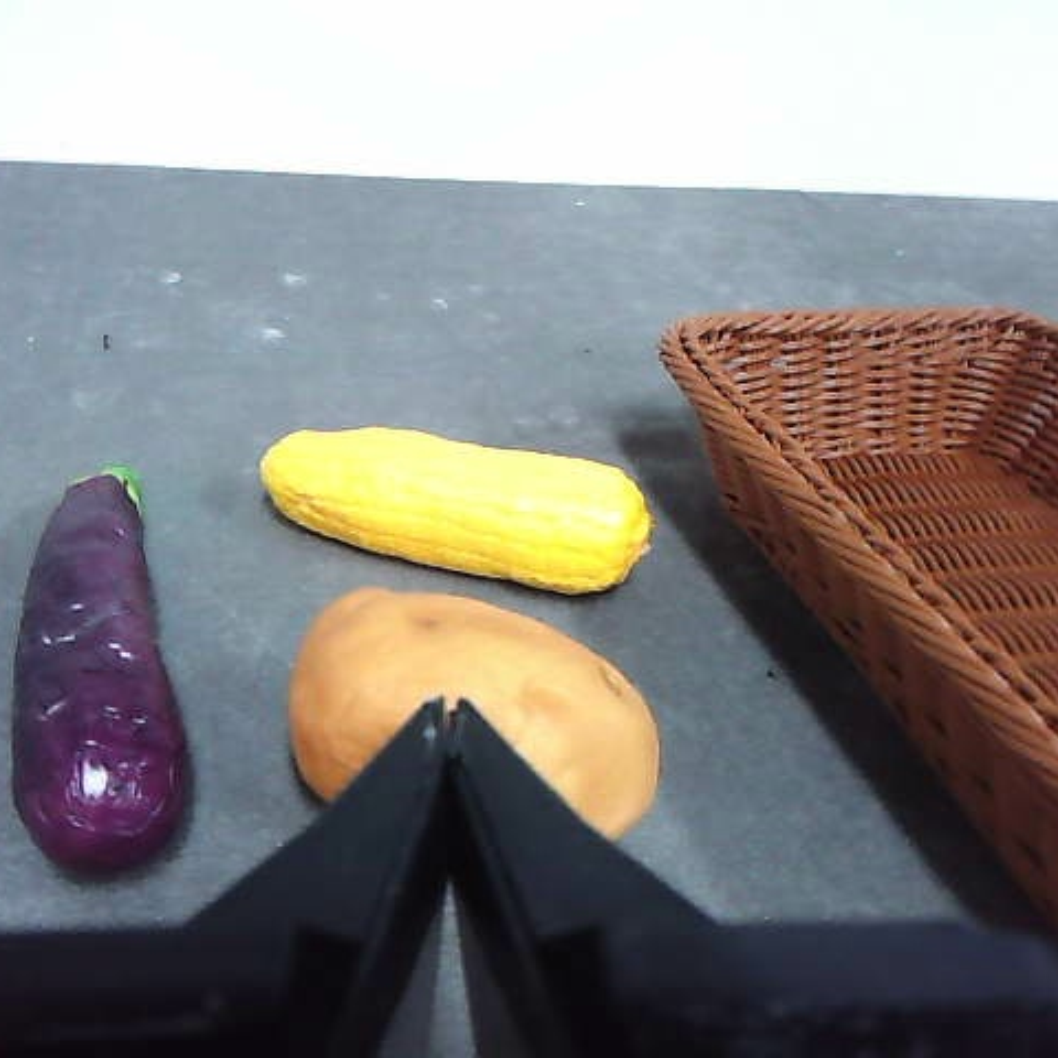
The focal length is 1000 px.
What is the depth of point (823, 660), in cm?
33.2
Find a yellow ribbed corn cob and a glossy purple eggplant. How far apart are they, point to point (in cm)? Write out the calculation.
Yellow ribbed corn cob: at (457, 508), depth ≈ 32.9 cm
Glossy purple eggplant: at (95, 686), depth ≈ 24.2 cm
Offset in the image plane ≈ 9.9 cm
Depth offset = 32.9 − 24.2 = 8.7 cm
Distance = √(offset in the image plane² + depth offset²) = √(9.9² + 8.7²) = 13.2 cm
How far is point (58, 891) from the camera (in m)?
0.23
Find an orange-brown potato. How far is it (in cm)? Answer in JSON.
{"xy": [530, 688], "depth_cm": 22.8}
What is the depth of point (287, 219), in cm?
63.4
